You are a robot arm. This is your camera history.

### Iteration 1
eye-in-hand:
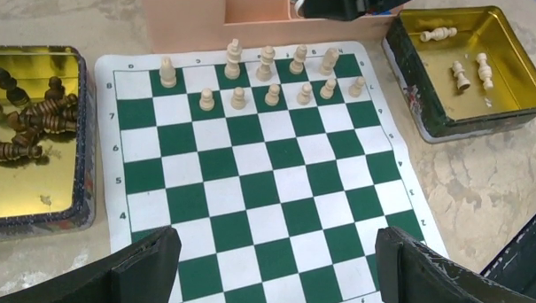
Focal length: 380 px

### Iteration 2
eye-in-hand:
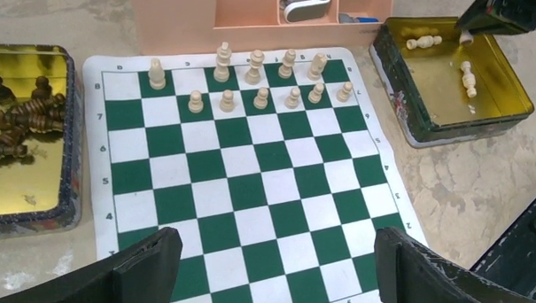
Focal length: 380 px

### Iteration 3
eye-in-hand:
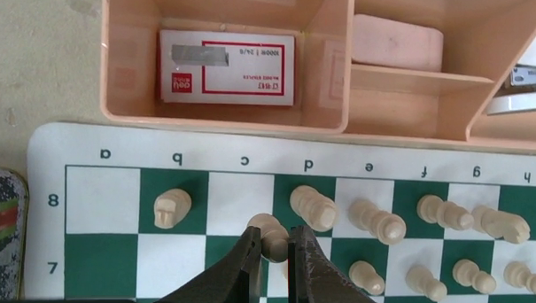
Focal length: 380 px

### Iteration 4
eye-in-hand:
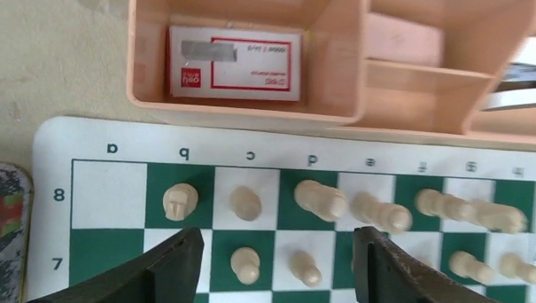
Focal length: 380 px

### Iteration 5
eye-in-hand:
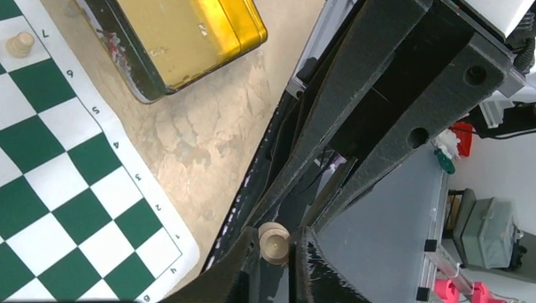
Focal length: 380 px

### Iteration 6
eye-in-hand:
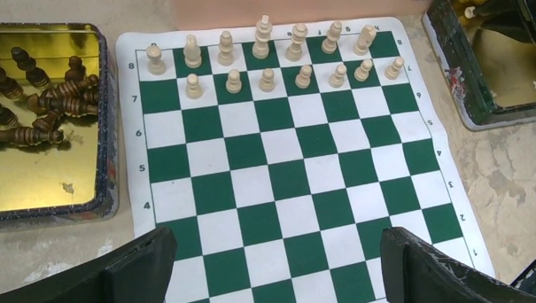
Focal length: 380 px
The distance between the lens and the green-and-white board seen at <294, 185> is 0.374 m.
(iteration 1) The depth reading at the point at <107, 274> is 0.096 m.
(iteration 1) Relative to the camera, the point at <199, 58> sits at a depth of 0.466 m.
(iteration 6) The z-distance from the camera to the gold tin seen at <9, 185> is 0.349 m.
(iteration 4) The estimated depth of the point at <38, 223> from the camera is 0.209 m.
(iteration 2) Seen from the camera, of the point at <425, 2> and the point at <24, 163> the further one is the point at <425, 2>.
